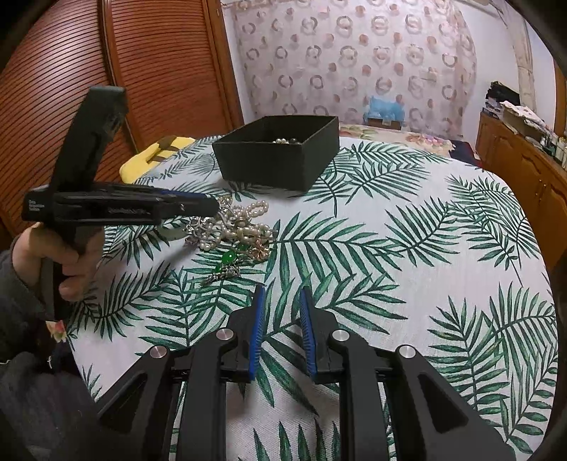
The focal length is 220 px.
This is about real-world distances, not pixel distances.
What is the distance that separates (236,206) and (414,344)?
21.0 centimetres

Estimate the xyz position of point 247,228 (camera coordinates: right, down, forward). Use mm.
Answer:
(-31, -10, 198)

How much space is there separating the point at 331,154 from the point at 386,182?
0.086 metres

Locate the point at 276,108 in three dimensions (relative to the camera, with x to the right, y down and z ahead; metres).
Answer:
(-0.065, -1.382, 2.019)

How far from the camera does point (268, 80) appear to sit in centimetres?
180.6

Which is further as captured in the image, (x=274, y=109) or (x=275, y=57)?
(x=274, y=109)

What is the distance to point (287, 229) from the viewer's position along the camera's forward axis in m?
0.198

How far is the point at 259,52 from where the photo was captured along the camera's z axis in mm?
1585

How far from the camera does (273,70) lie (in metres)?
1.711

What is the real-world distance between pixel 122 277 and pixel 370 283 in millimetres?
234

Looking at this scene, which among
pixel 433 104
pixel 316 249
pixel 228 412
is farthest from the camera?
pixel 433 104

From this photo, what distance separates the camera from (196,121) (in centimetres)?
105.5

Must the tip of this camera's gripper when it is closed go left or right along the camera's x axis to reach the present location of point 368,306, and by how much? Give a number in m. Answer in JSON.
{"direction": "right", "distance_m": 0.056}

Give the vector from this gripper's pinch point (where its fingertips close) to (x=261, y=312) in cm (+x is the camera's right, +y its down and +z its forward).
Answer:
(-1.1, -0.3, -3.1)

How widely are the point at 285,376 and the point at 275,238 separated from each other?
11.5cm

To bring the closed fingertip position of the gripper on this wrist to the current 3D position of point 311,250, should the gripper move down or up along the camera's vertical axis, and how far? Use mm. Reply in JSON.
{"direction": "up", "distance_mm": 27}

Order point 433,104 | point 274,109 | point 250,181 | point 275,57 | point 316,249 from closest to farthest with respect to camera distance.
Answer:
point 316,249 < point 250,181 < point 433,104 < point 275,57 < point 274,109

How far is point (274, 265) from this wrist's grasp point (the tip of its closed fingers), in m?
0.045

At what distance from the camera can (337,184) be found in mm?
240

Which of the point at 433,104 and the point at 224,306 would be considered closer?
the point at 224,306

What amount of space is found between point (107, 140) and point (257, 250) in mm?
169

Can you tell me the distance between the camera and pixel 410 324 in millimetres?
116

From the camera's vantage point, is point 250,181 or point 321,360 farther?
point 250,181

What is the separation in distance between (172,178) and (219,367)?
1.170 ft

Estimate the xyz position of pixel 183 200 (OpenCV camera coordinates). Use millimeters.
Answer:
(-82, -32, 166)

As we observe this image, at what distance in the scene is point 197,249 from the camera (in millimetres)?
197

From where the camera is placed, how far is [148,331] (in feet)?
0.452
